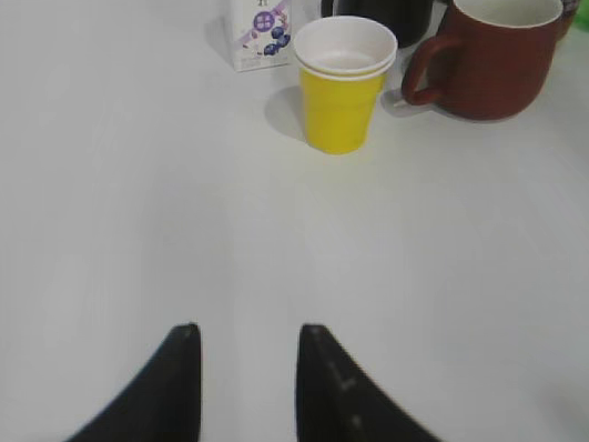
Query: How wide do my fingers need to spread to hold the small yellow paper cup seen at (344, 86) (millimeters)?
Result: Something like 59mm.
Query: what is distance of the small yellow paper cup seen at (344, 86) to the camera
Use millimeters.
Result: Approximately 377mm.
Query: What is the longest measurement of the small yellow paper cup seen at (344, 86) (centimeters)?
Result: Somewhere around 10.2cm.
